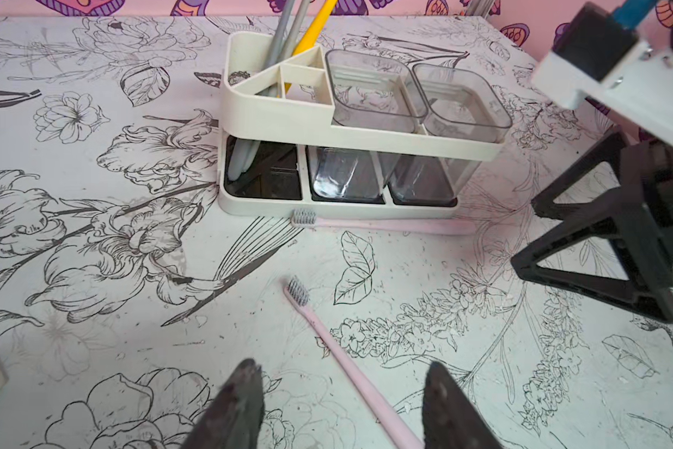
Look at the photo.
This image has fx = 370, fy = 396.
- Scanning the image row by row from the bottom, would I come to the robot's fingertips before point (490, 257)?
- yes
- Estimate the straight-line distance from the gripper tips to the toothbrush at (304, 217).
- 0.223m
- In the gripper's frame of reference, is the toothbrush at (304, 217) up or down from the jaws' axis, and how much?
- down by 0.085m
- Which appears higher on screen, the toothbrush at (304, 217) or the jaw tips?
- the toothbrush at (304, 217)
